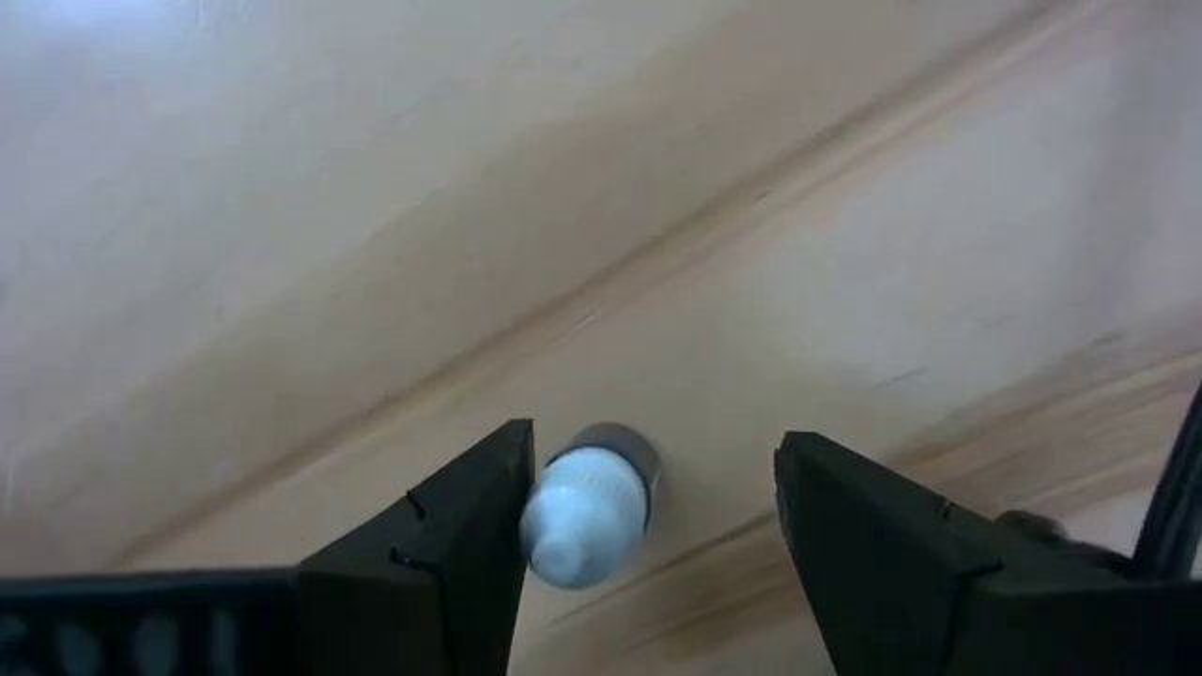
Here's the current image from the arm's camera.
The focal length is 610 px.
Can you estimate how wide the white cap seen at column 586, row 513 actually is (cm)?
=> That'd be about 1.6 centimetres.
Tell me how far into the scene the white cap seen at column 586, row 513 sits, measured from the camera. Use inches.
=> Maybe 3.2 inches.
